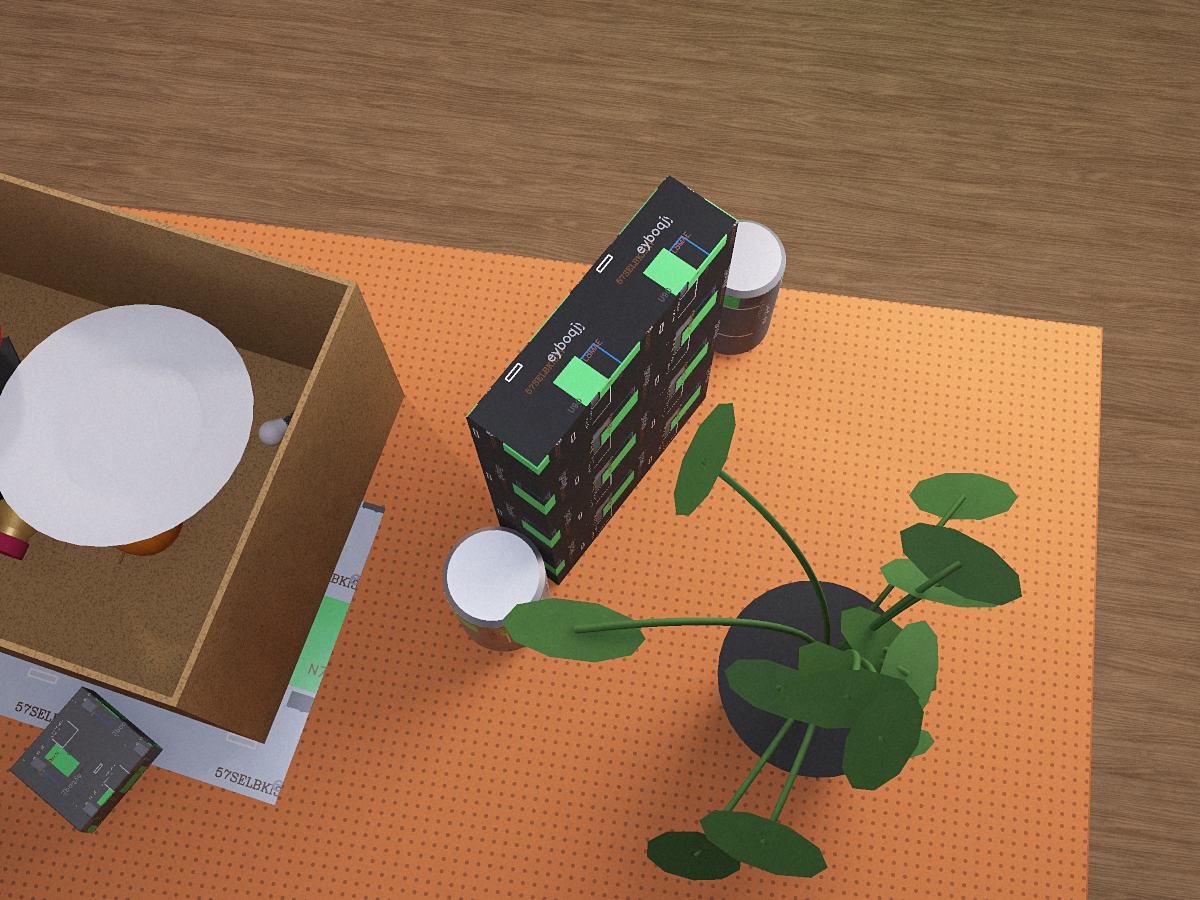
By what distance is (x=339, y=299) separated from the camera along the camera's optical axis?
36.96 inches

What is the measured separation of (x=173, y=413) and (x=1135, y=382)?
152.6 cm

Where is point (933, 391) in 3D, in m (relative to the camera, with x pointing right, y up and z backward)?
(0.277, 0.049, -1.115)

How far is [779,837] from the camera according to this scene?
2.350 ft

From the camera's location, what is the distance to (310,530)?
978 millimetres

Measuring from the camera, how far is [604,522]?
106.7cm

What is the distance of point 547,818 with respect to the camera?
3.318ft

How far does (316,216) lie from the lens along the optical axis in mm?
2105

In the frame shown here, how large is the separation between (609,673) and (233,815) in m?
0.303

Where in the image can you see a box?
[607,377]

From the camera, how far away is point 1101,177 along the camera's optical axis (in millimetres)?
2114

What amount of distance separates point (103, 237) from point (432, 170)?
1.189m

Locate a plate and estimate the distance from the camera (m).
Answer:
[123, 425], 0.951 m

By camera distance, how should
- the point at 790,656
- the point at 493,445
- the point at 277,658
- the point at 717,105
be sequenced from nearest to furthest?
the point at 493,445 < the point at 790,656 < the point at 277,658 < the point at 717,105

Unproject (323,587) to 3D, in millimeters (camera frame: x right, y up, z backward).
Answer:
(-217, -108, -1057)

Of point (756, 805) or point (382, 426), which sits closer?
point (756, 805)

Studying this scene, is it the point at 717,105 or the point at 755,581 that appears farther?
the point at 717,105

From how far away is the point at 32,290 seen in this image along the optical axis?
1.148 metres

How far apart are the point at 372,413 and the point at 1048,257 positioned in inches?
54.07
